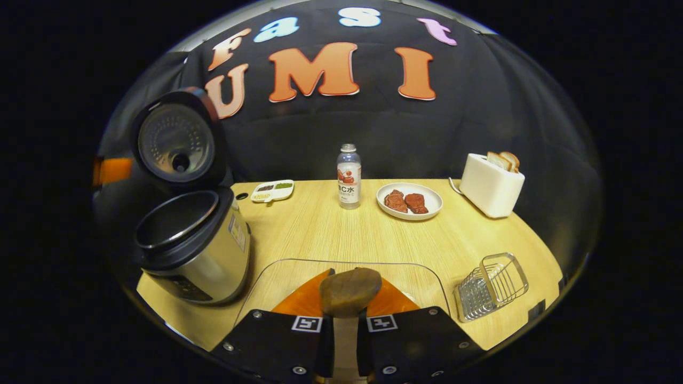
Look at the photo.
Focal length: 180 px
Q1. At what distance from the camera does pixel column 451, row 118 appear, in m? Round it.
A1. 0.55

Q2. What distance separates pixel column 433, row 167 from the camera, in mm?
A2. 688

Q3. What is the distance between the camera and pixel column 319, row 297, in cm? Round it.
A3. 9

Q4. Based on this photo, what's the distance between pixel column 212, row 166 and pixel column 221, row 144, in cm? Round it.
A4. 5

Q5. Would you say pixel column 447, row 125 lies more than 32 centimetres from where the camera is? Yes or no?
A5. yes

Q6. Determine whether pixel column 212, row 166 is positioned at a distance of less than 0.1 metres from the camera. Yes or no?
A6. no

